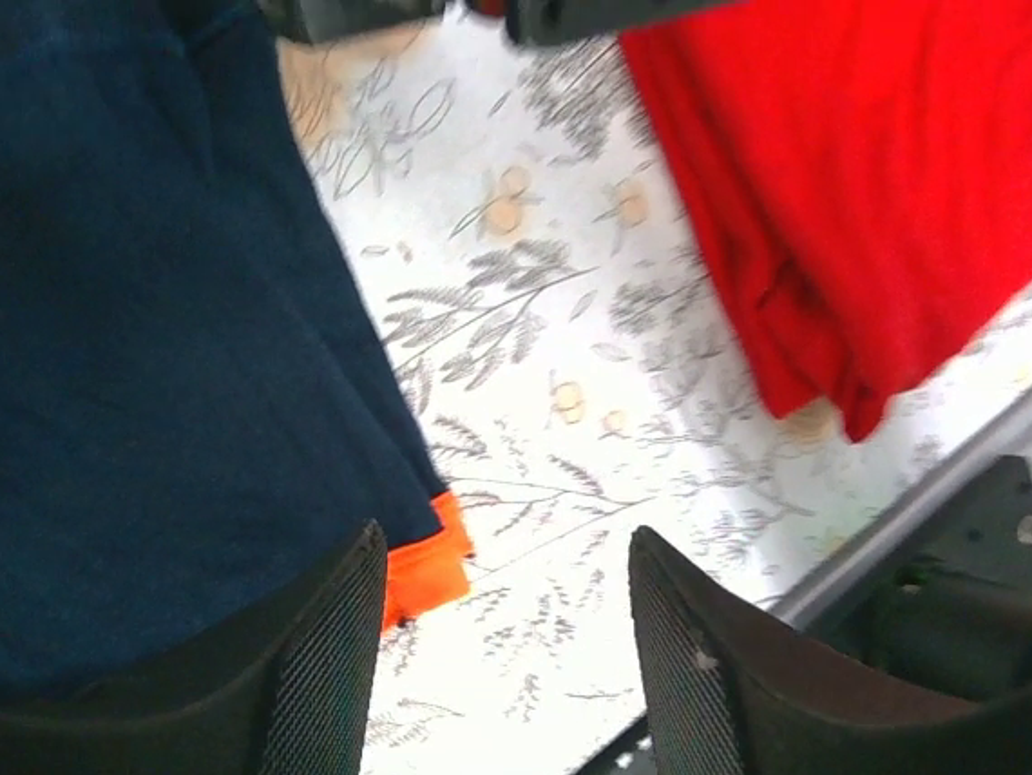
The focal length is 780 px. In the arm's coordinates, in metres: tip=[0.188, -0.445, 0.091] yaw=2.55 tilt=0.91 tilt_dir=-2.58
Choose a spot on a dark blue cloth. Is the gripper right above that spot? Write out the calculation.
Dark blue cloth: at (84, 424)
Going straight down, the gripper lands at: (404, 500)
Offset right in the image ≈ -0.073 m
Offset up in the image ≈ 0.021 m
Image right, in the arm's axes = (cos(yaw), sin(yaw)) = (cos(2.55), sin(2.55)) = (-0.830, 0.558)
Image up, in the arm's axes = (-sin(yaw), cos(yaw)) = (-0.558, -0.830)
Move = offset right * image right + offset up * image up = -0.073 * (-0.830, 0.558) + 0.021 * (-0.558, -0.830) = (0.049, -0.058) m
Goal = tip + move = (0.188, -0.445) + (0.049, -0.058) = (0.237, -0.503) m
Length of the move = sqrt(0.049^2 + (-0.058)^2) = 0.076 m
Lined up (within 0.02 m)? 0.076 >= 0.02, so no
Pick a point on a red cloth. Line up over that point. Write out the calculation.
Red cloth: at (915, 143)
Going straight down, the gripper lands at: (404, 500)
Offset right in the image ≈ 0.188 m
Offset up in the image ≈ 0.118 m
Image right, in the arm's axes = (cos(yaw), sin(yaw)) = (cos(2.55), sin(2.55)) = (-0.830, 0.558)
Image up, in the arm's axes = (-sin(yaw), cos(yaw)) = (-0.558, -0.830)
Move = offset right * image right + offset up * image up = 0.188 * (-0.830, 0.558) + 0.118 * (-0.558, -0.830) = (-0.222, 0.007) m
Goal = tip + move = (0.188, -0.445) + (-0.222, 0.007) = (-0.034, -0.438) m
Length of the move = sqrt((-0.222)^2 + 0.007^2) = 0.222 m
Already lined up (within 0.02 m)? 0.222 >= 0.02, so no
